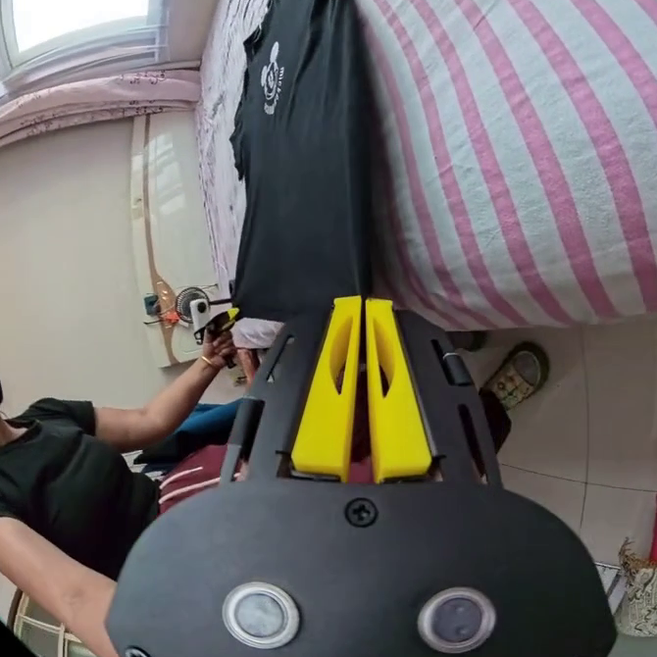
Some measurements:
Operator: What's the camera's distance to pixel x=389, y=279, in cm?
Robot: 26.3 centimeters
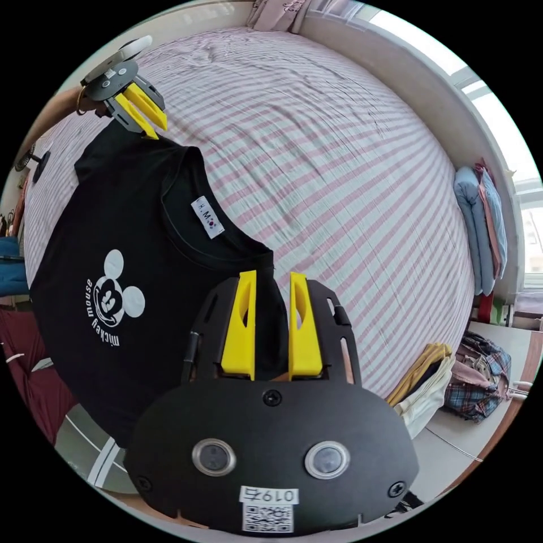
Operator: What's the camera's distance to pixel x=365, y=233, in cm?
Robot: 29.3 centimeters
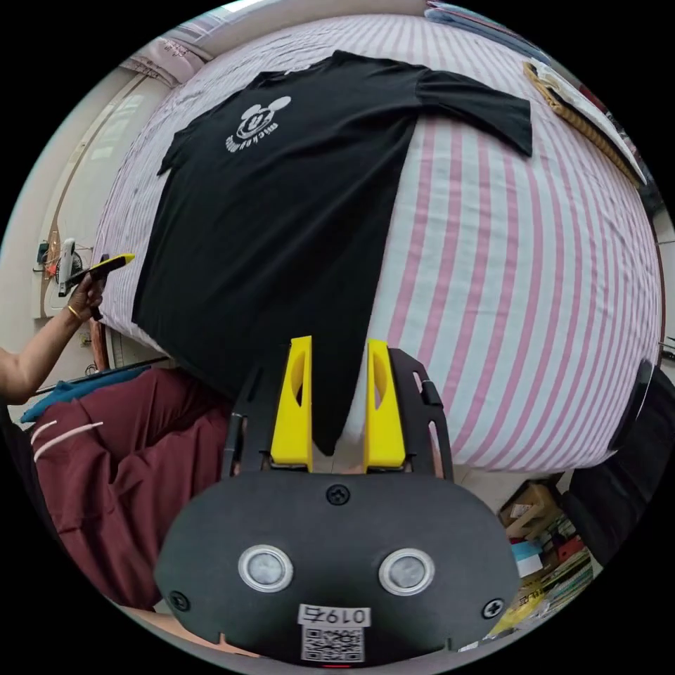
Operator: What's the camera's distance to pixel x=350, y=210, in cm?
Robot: 19.1 centimeters
